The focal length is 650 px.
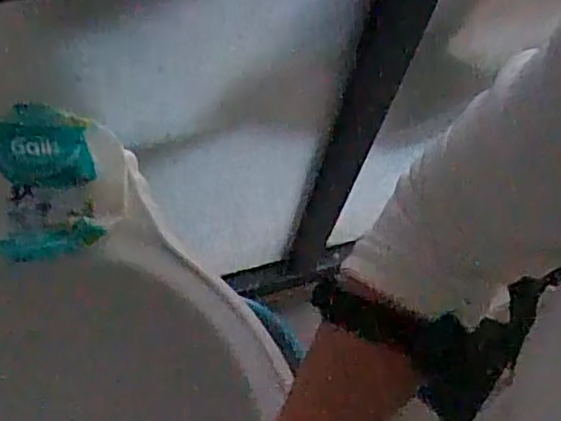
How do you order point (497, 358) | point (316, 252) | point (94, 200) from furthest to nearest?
1. point (316, 252)
2. point (94, 200)
3. point (497, 358)

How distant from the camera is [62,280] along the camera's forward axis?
57.9cm

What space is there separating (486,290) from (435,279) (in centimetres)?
2.9

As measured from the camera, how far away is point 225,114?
77.4 centimetres

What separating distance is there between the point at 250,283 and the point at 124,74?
667mm

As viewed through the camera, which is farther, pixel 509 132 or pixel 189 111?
pixel 189 111

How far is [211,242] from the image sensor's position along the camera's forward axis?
108.1cm

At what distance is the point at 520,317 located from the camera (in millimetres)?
394

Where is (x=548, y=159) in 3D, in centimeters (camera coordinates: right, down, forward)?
(14.1, -2.7, 35.4)

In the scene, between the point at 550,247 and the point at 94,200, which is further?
the point at 94,200

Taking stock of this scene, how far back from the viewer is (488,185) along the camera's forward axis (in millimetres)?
367

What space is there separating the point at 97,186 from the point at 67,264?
2.99 inches

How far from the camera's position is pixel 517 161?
357mm

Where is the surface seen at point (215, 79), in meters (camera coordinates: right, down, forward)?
(-0.071, -0.143, 0.704)

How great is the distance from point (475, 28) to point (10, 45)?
1.571ft

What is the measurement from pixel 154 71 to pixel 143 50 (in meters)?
0.04

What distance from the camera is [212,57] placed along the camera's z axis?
664mm

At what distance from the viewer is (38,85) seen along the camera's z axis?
604 mm

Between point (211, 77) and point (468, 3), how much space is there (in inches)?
10.79

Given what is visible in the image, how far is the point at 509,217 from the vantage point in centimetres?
37.3

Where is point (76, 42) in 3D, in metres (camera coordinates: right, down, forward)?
(-0.180, -0.148, 0.565)

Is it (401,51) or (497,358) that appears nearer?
(497,358)

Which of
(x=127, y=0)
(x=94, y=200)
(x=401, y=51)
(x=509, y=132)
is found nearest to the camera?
(x=509, y=132)
